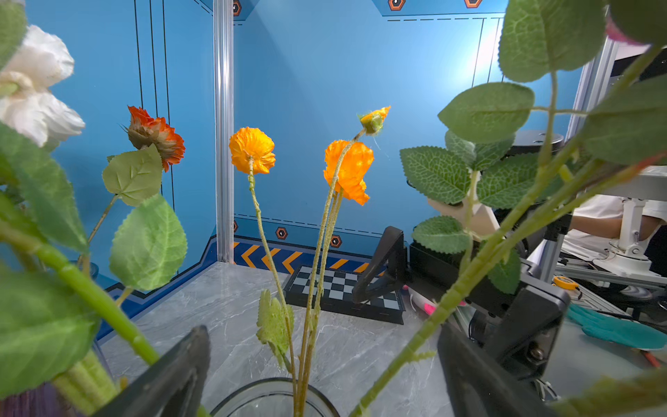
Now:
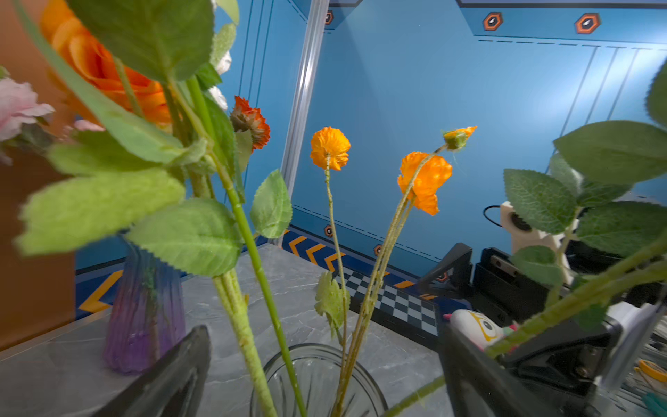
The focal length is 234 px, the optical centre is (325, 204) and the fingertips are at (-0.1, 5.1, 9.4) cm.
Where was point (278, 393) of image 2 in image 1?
out of view
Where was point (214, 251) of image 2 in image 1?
[32, 347]
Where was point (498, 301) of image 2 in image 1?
[437, 282]
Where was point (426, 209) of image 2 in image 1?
[356, 199]
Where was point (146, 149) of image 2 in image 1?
out of view
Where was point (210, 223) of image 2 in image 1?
[12, 310]
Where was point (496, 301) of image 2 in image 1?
[435, 282]
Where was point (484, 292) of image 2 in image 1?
[422, 274]
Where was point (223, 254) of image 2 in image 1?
[56, 343]
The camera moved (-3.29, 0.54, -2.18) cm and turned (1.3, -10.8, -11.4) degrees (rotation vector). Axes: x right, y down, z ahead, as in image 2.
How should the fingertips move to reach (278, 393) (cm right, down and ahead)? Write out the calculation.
In image 1: out of view, so can't triangulate
Depth ≈ 18.1 cm
Right of the camera ≈ -3.6 cm
Down from the camera ≈ 13.7 cm
From the fingertips = (right, down, depth) − fingertips = (-3.6, 13.7, 18.1) − (-0.1, 5.1, 9.4) = (-3.5, 8.6, 8.7) cm
If I closed now, would that point be between the fingertips? no
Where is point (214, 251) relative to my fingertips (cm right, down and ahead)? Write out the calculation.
In image 1: (32, 347)
Lens distortion: small
With the camera's turn undone = (32, 347) rotated by (-1.3, 10.8, 11.4) degrees = (105, 280)
Disparity in x = 105 − 214 = -109 px
Pixels from centre = 105 − 325 = -220 px
Depth = (focal length × move right − pixels from centre × move ahead) / disparity = (234 × (-3.29) − (-220) × (-2.18)) / (-109) = (-769.86 − 479.6) / (-109) = -1249.46 / (-109) = 11.5 cm
Right of the camera = (x − centre x) × depth / focal length = (214 − 325) × 11.5 / 234 = -5.5 cm
Down from the camera = (y − centre y) × depth / focal length = (251 − 204) × 11.5 / 234 = 2.3 cm
From the fingertips = (right, down, depth) − fingertips = (-5.5, 2.3, 11.5) − (-0.1, 5.1, 9.4) = (-5.4, -2.8, 2.1) cm
If I closed now, would that point be between the fingertips? no
